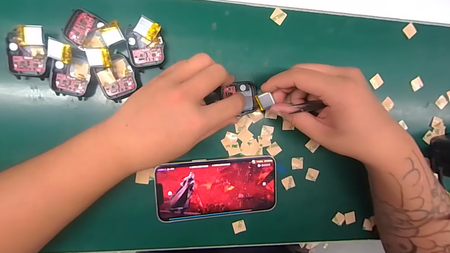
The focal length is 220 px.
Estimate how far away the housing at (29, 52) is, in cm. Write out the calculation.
Edges: (27, 25), (27, 77)
Actual size parallel to the image plane ≈ 5.2 cm
Size in pixels = 77 - 25 = 52 px
Depth = focal length · actual size / size in pixels = 220 · 5.2 / 52 = 22.0 cm
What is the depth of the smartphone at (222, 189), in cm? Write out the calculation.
Edges: (155, 194), (275, 183)
Actual size parallel to the image plane ≈ 14.7 cm
Size in pixels = √((275 - 155)² + (194 - 183)²) = 121 px
Depth = focal length · actual size / size in pixels = 220 · 14.7 / 121 = 26.7 cm
